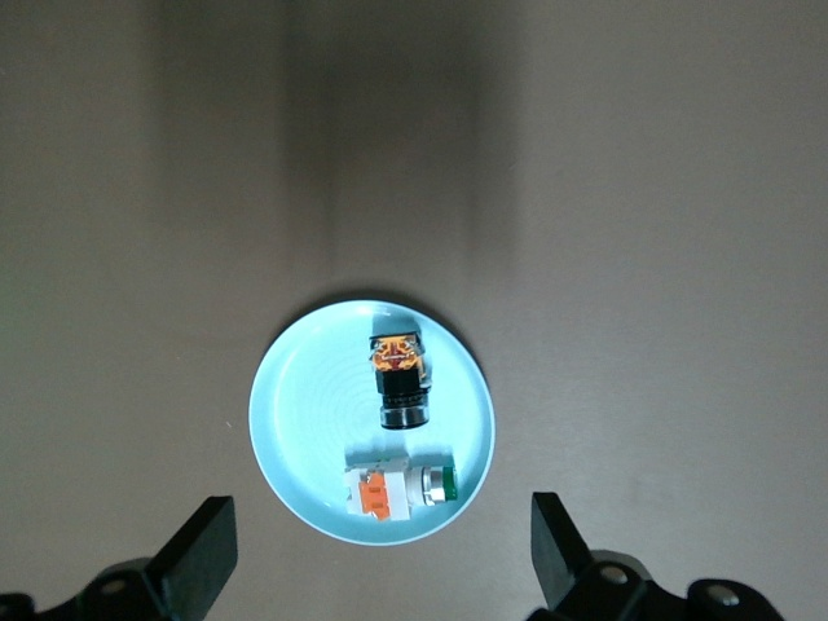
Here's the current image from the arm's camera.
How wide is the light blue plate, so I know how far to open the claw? 7.3 inches
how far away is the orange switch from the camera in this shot 13.7 inches
